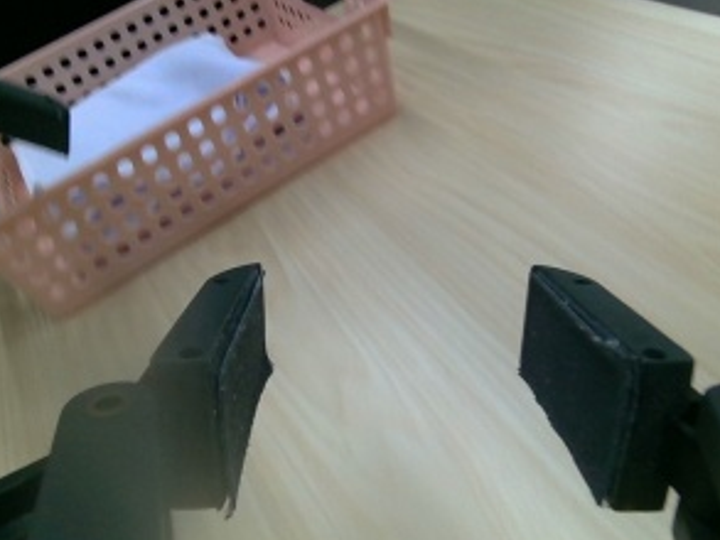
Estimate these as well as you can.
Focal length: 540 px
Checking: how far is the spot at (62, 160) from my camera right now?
38.8 cm
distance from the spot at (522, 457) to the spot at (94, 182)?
25.4 cm
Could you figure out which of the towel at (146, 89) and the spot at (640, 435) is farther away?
the towel at (146, 89)
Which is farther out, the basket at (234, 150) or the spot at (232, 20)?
the spot at (232, 20)
